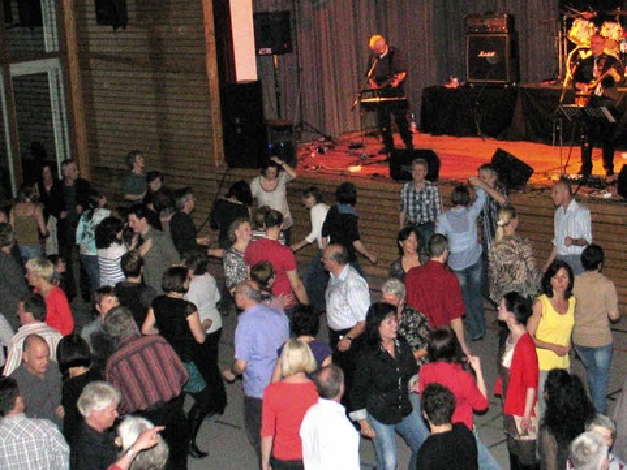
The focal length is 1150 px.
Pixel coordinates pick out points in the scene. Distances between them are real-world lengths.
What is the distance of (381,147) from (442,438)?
9922 millimetres

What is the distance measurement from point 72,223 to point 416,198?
11.7 feet

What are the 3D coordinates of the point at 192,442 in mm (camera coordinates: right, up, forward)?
(-841, -1440, 8025)

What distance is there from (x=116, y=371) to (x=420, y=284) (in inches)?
87.1

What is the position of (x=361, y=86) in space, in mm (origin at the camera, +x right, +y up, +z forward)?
(688, 2121, 16408)

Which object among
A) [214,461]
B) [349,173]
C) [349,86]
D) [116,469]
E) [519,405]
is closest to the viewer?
[116,469]

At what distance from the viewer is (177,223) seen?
9.66 metres

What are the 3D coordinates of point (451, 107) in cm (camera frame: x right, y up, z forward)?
(192, 177, 1590)

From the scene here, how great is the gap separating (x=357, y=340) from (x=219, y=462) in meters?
1.41

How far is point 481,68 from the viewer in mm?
15799

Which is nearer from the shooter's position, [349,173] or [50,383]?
[50,383]

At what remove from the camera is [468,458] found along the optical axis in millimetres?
5435

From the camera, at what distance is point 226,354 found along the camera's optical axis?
10.2 metres

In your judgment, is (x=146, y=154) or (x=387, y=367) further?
(x=146, y=154)

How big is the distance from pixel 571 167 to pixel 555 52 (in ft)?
13.1

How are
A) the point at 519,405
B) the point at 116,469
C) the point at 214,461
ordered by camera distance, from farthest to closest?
the point at 214,461 → the point at 519,405 → the point at 116,469

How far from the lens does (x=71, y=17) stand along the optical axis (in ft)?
47.4

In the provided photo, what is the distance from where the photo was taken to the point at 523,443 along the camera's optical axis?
6437mm

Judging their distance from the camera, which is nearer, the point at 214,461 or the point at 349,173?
the point at 214,461

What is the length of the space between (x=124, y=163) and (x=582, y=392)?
9.59 meters

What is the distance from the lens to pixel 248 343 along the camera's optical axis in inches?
270

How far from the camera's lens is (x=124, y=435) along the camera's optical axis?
18.1ft

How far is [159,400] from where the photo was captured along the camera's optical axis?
22.0ft
